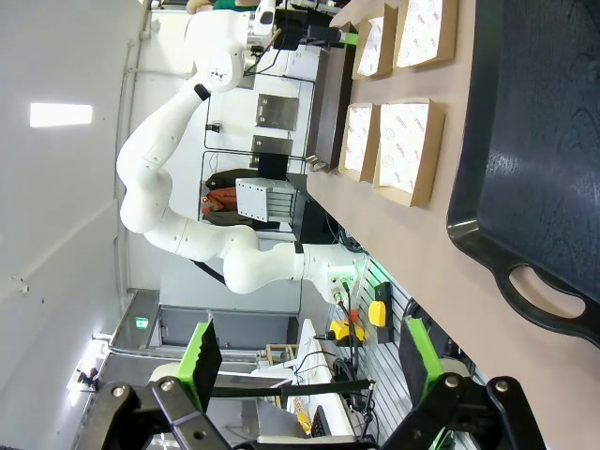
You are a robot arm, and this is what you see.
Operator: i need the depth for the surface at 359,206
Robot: 672 mm
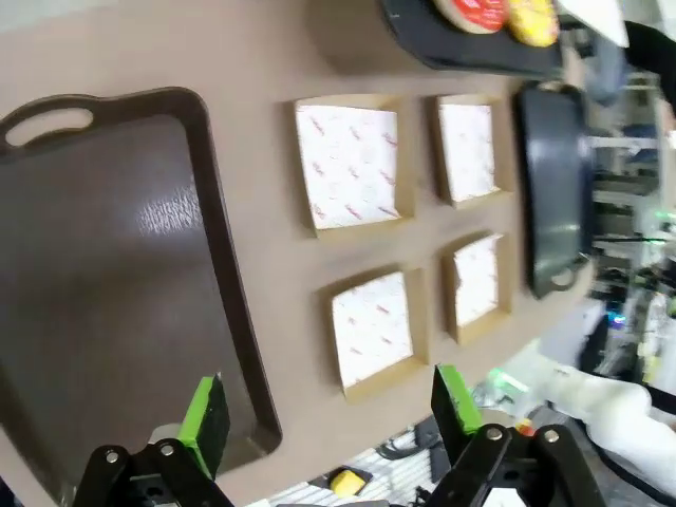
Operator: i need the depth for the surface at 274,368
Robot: 403 mm
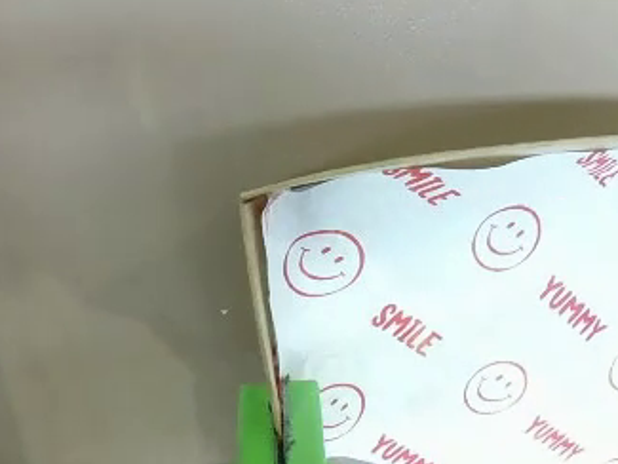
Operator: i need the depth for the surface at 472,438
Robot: 183 mm
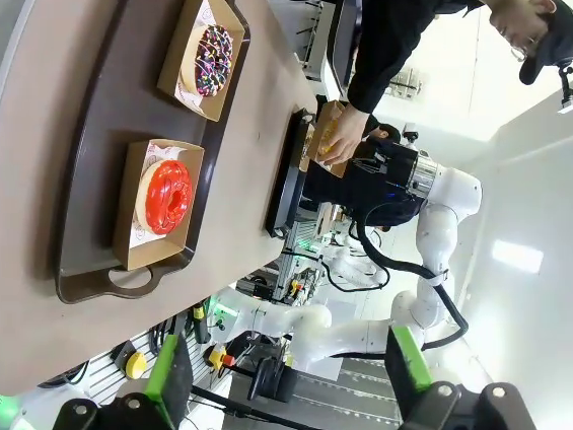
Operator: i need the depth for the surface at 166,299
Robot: 556 mm
